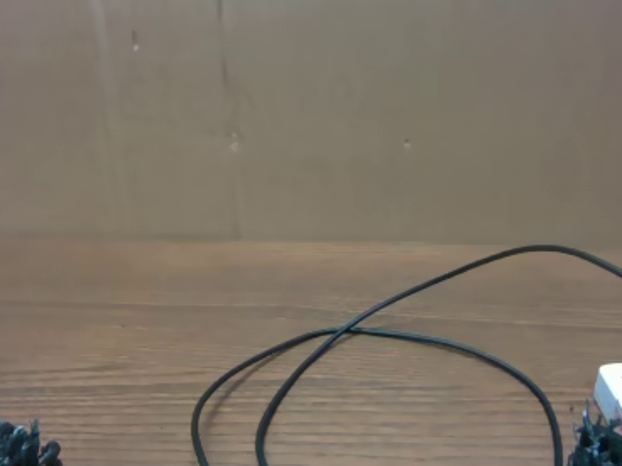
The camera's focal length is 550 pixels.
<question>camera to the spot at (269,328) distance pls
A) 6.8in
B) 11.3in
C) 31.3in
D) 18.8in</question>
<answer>D)</answer>
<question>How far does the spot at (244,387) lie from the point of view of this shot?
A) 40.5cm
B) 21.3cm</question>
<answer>A)</answer>
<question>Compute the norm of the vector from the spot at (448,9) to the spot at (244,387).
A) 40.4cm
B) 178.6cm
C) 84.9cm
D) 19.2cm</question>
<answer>A)</answer>
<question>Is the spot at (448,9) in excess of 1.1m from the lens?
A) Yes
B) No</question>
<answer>B)</answer>
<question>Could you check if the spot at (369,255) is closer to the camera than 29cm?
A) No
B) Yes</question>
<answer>A)</answer>
